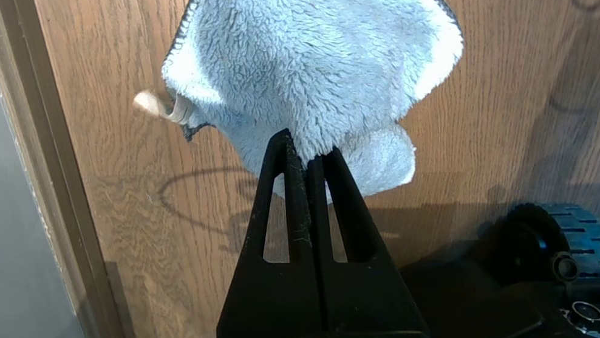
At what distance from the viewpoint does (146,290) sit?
0.598 m

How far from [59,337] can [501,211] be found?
60.6 centimetres

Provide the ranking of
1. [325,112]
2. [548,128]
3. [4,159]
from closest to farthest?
[325,112]
[4,159]
[548,128]

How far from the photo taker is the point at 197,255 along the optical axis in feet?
1.872

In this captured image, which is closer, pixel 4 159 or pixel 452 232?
pixel 4 159

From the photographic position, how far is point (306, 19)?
12.3 centimetres

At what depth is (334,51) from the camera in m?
0.125

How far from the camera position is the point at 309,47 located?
0.122 meters

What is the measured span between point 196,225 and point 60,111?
0.227 m

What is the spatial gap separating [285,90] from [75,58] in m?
0.409

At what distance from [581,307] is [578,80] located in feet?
0.861

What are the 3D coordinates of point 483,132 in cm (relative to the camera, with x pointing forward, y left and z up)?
(50.6, -22.5, 4.5)

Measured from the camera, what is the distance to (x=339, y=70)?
12.3 cm

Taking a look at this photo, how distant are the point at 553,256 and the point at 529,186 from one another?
16.5 cm

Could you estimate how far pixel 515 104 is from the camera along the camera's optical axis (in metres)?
0.490

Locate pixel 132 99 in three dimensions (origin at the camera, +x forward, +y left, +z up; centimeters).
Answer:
(45.4, 20.0, 8.3)

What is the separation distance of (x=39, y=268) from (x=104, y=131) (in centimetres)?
17.7

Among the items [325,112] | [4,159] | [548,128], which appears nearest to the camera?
[325,112]

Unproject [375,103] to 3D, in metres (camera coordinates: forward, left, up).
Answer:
(0.127, -0.023, 0.021)

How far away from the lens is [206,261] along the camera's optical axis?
57.6 cm

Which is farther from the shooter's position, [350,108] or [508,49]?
[508,49]

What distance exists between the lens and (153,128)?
1.554ft
